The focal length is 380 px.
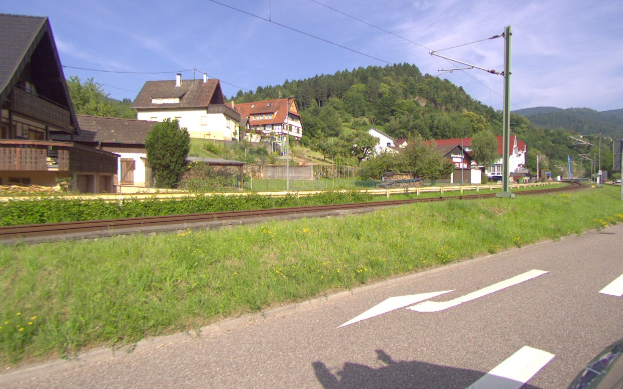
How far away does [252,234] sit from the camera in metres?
6.25

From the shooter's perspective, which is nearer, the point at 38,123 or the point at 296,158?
the point at 38,123

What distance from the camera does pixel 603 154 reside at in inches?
2134

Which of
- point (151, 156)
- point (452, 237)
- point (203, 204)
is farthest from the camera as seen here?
point (151, 156)

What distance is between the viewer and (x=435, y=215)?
33.7 feet

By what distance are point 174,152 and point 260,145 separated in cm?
2422

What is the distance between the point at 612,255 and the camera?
8542mm

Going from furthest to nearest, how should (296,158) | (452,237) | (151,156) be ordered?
(296,158)
(151,156)
(452,237)

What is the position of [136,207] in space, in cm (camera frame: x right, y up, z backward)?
(-584, -43, -1234)

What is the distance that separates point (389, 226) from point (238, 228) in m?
3.58

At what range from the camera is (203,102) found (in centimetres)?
5546

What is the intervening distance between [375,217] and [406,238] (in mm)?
1409

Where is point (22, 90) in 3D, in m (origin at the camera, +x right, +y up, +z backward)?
(-16.24, 5.65, -20.26)

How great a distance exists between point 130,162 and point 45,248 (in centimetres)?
2639

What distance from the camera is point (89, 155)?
19369 mm

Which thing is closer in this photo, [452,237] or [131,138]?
[452,237]

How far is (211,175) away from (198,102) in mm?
30206

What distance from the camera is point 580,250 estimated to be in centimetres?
914

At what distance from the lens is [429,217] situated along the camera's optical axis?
981 cm

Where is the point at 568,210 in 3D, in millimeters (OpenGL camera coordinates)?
(10542, -632, -16065)

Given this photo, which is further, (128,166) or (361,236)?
(128,166)

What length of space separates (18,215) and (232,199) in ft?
22.6

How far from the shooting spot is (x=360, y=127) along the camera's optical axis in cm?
6422
